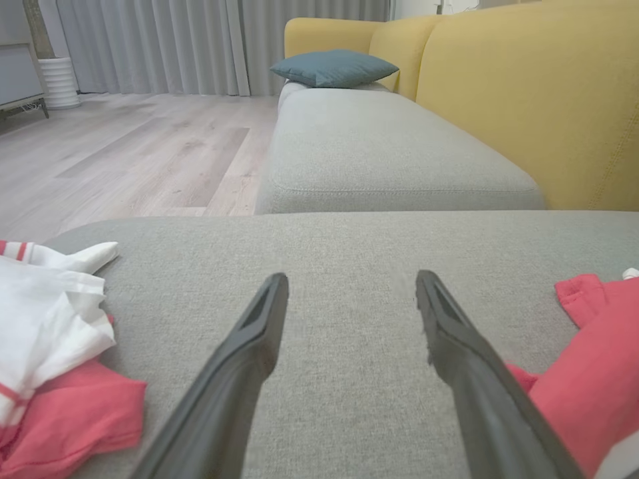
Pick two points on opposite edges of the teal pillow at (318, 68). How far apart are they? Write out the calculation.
Real size: about 65.5 cm
Endpoints: (271, 68), (397, 68)
Size in pixels = 397 - 271 = 126 px
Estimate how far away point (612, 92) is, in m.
0.533
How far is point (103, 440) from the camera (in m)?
0.150
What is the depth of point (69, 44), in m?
2.895
